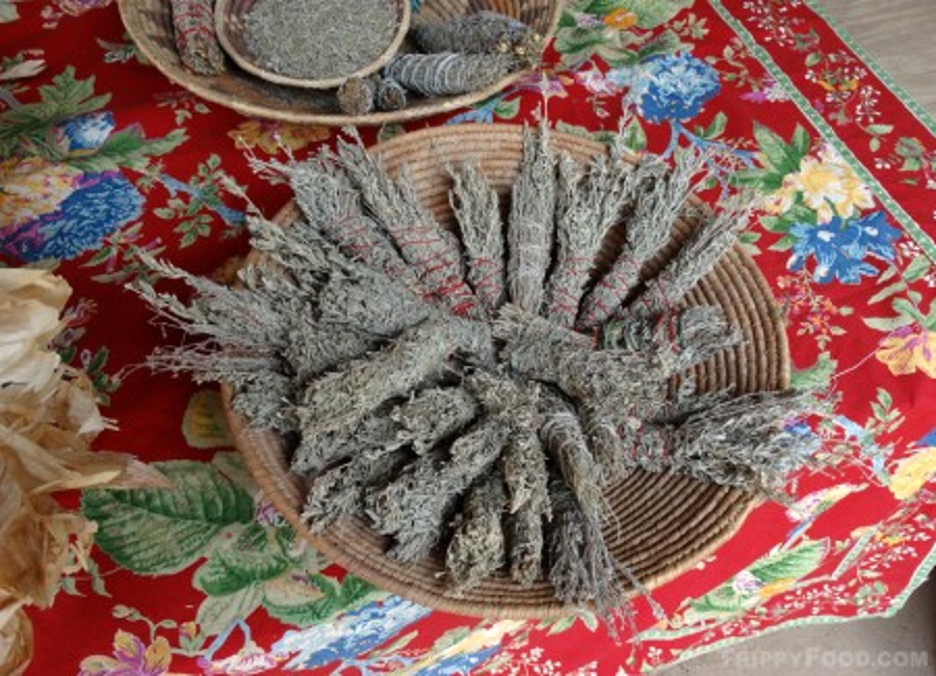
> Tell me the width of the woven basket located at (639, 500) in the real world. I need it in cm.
About 36.2 centimetres.
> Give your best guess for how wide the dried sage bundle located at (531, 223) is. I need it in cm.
About 3.3 centimetres.
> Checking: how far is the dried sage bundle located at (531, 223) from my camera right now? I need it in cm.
About 95.2 centimetres.
